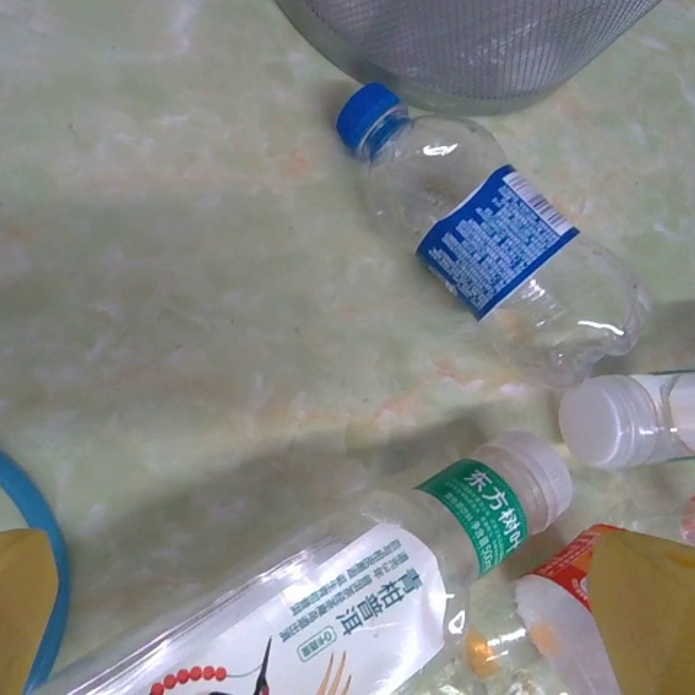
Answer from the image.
Reading the scene left to right like a line of text, which comes first, the blue-capped bottle seen at 556,303 or the white-labelled bottle seen at 358,601? the white-labelled bottle
A caption banner slides in from one edge of the photo. From which edge, top or bottom, must it come to cover the white-labelled bottle seen at 358,601 before the blue-capped bottle seen at 556,303? bottom
If the blue-capped bottle seen at 556,303 and the white-labelled bottle seen at 358,601 swapped places, on which side of the blue-capped bottle seen at 556,303 would the white-labelled bottle seen at 358,601 then be in the image, left or right? right
